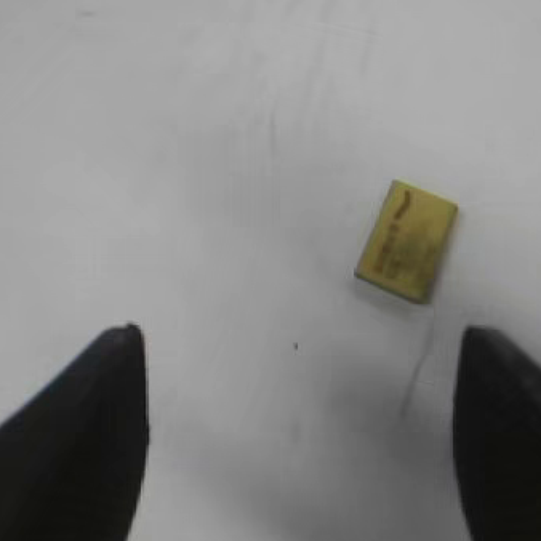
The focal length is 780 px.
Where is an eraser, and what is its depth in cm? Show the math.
Pixel: (407, 240)
Opposite edges: (389, 292), (430, 193)
Span in the image = sqrt((430 - 389)^2 + (292 - 193)^2) = 107 px
Physical span: about 3.2 cm
Distance from the camera = focal length * physical span / span in the image = 780 * 3.2 / 107 = 23.3 cm
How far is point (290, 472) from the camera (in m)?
0.227
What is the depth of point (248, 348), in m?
0.238
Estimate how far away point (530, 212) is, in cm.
24.1
